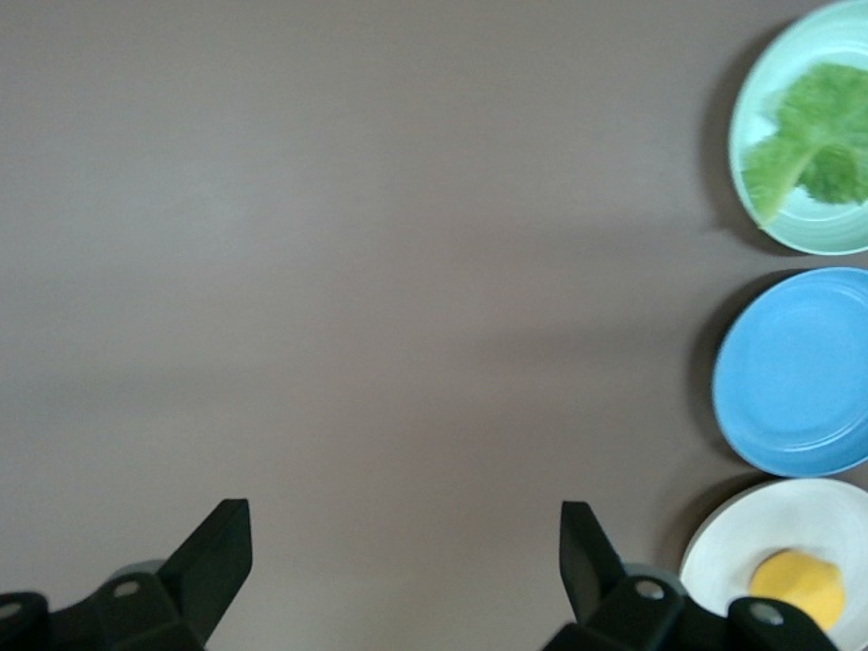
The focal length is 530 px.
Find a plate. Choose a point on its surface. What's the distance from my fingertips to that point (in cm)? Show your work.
Where the fingertips would meet: at (405, 530), depth ≈ 16.4 cm
Plate: at (791, 366), depth ≈ 47.8 cm
Forward = object depth - fingertip depth = 47.8 - 16.4 = 31.4 cm
Right of the fingertips ≈ 33.4 cm
Down from the fingertips ≈ -3.0 cm
Distance = √(forward² + right² + down²) = √(31.4² + 33.4² + (-3.0)²) = 45.9 cm
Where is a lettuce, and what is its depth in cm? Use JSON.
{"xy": [815, 152], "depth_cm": 43.1}
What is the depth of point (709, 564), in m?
0.519
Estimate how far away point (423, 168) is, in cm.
44.3
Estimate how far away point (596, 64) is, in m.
0.432
